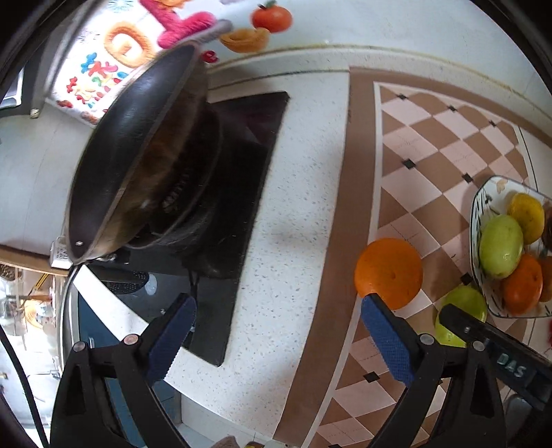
Looking through the camera, the surface at 163,225 is about 8.5 inches away.
Looking through the camera, the surface at 394,190 is about 8.0 inches away.
Of the surface at 320,390 and the surface at 382,93, the more remote from the camera is the surface at 382,93.
